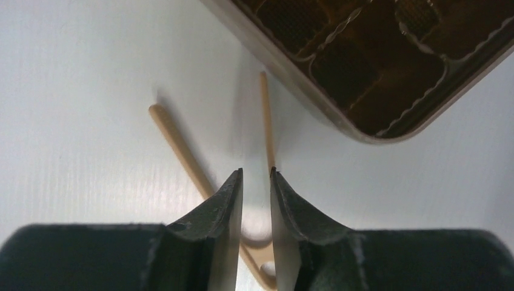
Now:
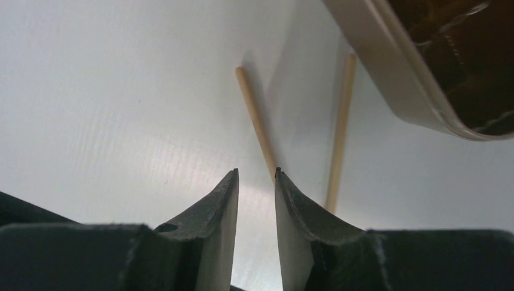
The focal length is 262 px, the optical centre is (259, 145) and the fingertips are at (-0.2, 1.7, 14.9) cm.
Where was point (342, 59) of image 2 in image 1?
[255, 78]
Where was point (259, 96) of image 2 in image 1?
[182, 128]
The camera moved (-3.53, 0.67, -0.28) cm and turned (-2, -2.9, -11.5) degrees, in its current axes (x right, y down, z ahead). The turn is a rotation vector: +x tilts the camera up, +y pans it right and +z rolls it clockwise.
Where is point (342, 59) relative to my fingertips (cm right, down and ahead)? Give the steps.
Match in image 1: (255, 78)
Lens distortion: small
With the camera's turn undone = (255, 78) rotated by (2, 2.9, 11.5) degrees = (283, 70)
Parallax in x = 283 - 342 = -59 px
Pixels from centre = 283 - 259 = 24 px
Depth = (focal length · move right - pixels from centre · move ahead) / parallax = (262 · (-3.53) - 24 · (-0.28)) / (-59) = (-924.86 - (-6.72)) / (-59) = -918.14 / (-59) = 15.6 cm
Right of the camera = (x - centre x) · depth / focal length = (342 - 259) · 15.6 / 262 = 4.9 cm
Down from the camera = (y - centre y) · depth / focal length = (59 - 145) · 15.6 / 262 = -5.1 cm
From the fingertips = (right, down, depth) - fingertips = (4.9, -5.1, 15.6) - (-0.2, 1.7, 14.9) = (5.1, -6.8, 0.7) cm
Between the fingers? no
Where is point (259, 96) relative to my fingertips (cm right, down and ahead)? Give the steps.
Match in image 1: (182, 128)
Lens distortion: small
With the camera's turn undone = (182, 128) rotated by (2, 2.9, 11.5) degrees = (202, 106)
Parallax in x = 202 - 259 = -57 px
Pixels from centre = 202 - 259 = -57 px
Depth = (focal length · move right - pixels from centre · move ahead) / parallax = (262 · (-3.53) - (-57) · (-0.28)) / (-57) = (-924.86 - 15.96) / (-57) = -940.82 / (-57) = 16.5 cm
Right of the camera = (x - centre x) · depth / focal length = (259 - 259) · 16.5 / 262 = 0.0 cm
Down from the camera = (y - centre y) · depth / focal length = (96 - 145) · 16.5 / 262 = -3.1 cm
From the fingertips = (right, down, depth) - fingertips = (0.0, -3.1, 16.5) - (-0.2, 1.7, 14.9) = (0.2, -4.8, 1.6) cm
Between the fingers? no
